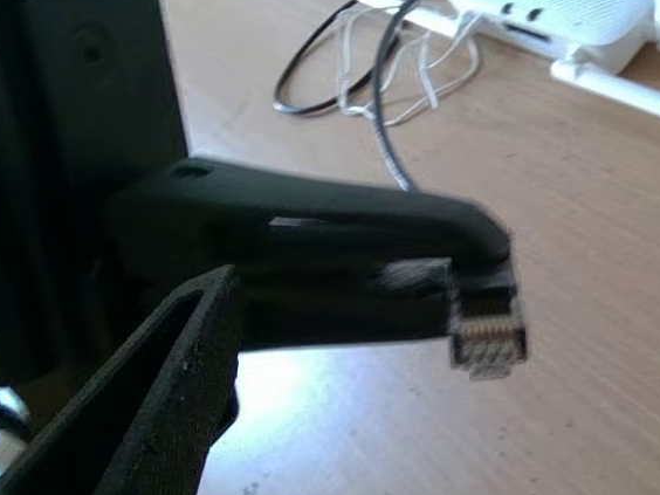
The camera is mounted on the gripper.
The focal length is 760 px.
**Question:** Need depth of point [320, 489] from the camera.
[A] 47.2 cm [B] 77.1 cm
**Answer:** A

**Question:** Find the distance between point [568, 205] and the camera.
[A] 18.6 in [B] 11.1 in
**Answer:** A

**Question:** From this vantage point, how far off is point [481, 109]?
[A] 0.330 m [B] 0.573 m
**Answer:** B

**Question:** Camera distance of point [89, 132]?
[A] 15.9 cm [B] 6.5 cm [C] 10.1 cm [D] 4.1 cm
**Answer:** A

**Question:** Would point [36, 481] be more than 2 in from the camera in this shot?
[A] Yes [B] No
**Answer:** A

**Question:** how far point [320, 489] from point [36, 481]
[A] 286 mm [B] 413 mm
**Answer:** B

